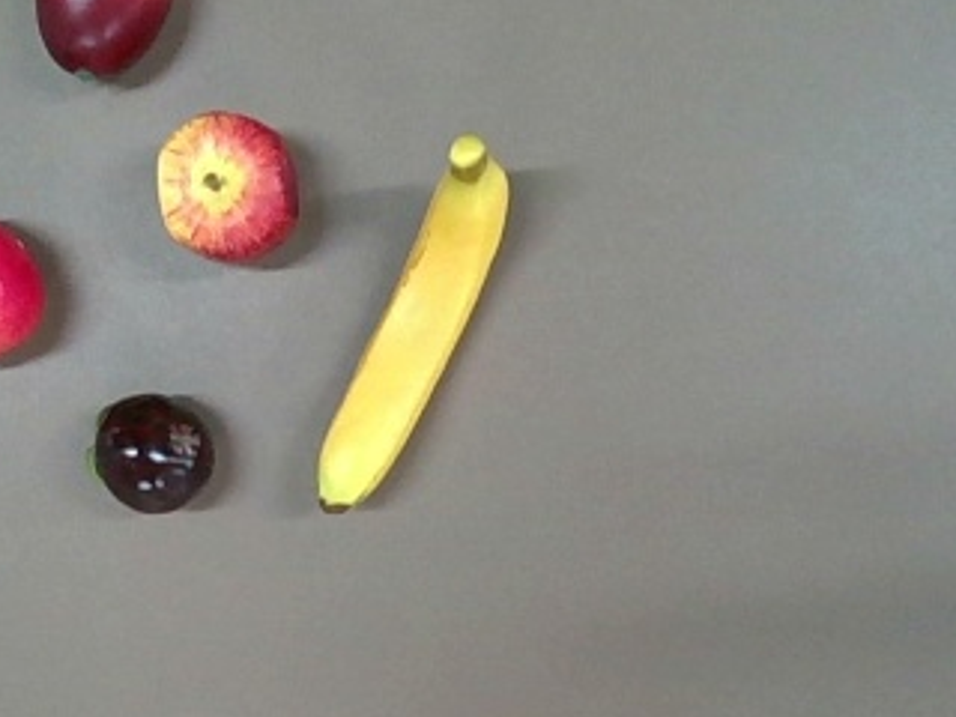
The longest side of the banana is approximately 18.3 centimetres.
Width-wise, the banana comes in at 3.7 centimetres.
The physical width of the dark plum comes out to 5.9 centimetres.
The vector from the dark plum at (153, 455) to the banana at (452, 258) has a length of 17.5 centimetres.
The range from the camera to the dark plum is 57.4 centimetres.
